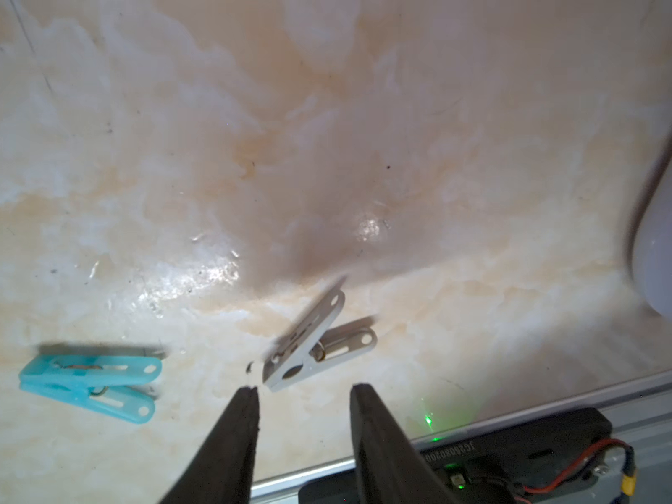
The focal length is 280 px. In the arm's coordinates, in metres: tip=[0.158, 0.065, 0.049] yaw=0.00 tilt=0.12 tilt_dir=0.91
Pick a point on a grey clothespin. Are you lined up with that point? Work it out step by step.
Grey clothespin: pixel (310, 345)
Going straight down, the gripper lands at: (294, 336)
Offset right in the picture: about 0.007 m
Offset up in the picture: about -0.002 m
Picture right, in the arm's axes = (cos(yaw), sin(yaw)) = (cos(0.00), sin(0.00)) = (1.000, 0.000)
Picture up, in the arm's axes = (-sin(yaw), cos(yaw)) = (0.000, 1.000)
Move = offset right * picture right + offset up * picture up = 0.007 * (1.000, 0.000) + (-0.002) * (0.000, 1.000) = (0.007, -0.002) m
Target = tip + move = (0.158, 0.065) + (0.007, -0.002) = (0.165, 0.063) m
Length of the move = sqrt(0.007^2 + (-0.002)^2) = 0.007 m
Lined up (within 0.02 m)? 0.007 < 0.02, so yes
